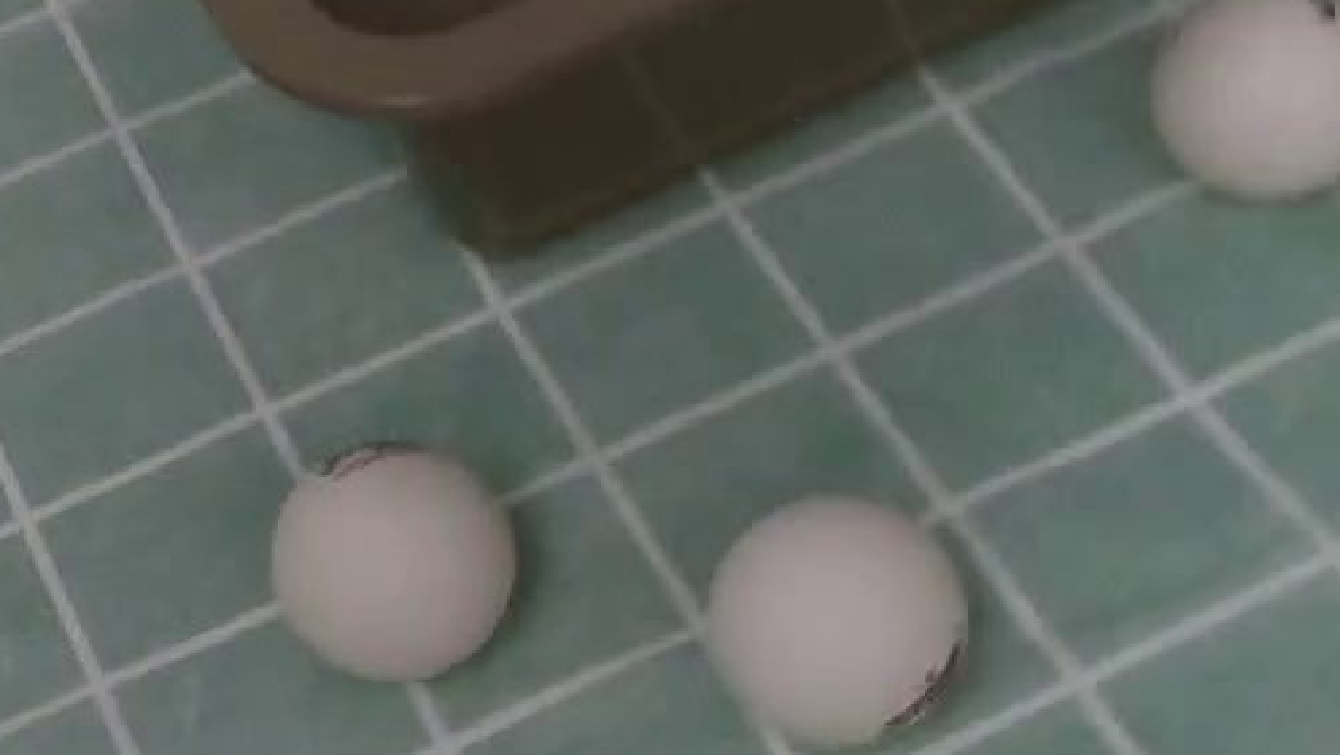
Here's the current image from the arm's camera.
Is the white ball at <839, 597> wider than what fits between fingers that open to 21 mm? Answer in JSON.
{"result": true}

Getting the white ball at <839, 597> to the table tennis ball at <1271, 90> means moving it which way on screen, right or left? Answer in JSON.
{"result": "right"}

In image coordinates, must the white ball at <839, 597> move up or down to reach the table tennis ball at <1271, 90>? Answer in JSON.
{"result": "up"}

